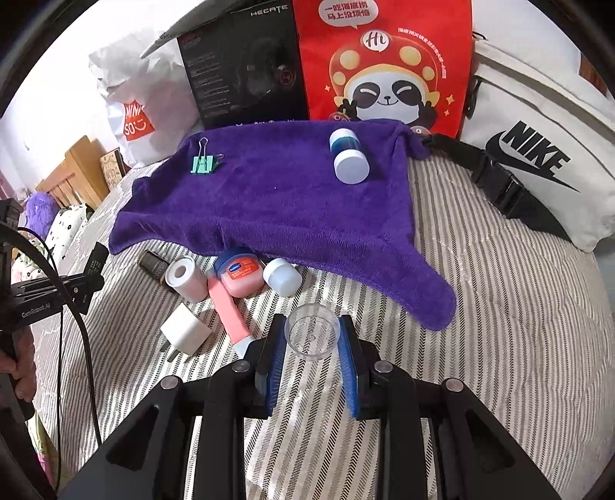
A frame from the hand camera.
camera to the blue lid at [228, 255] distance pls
18.0 cm.
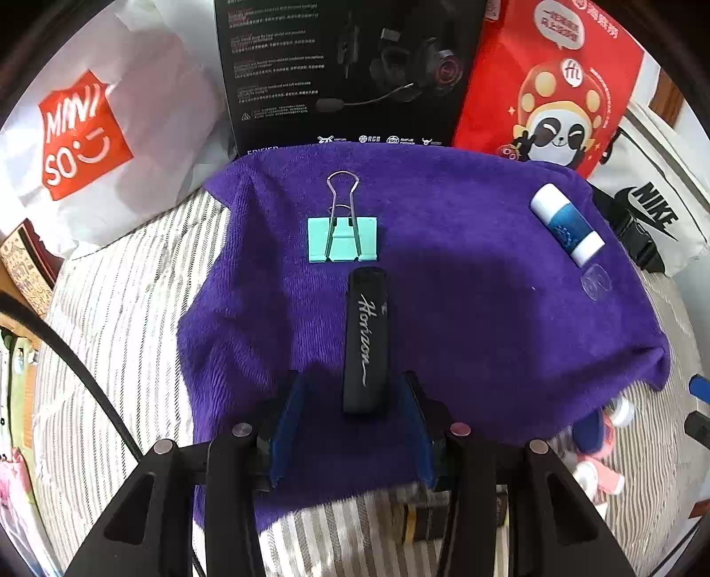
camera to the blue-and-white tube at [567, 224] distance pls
17.0 cm.
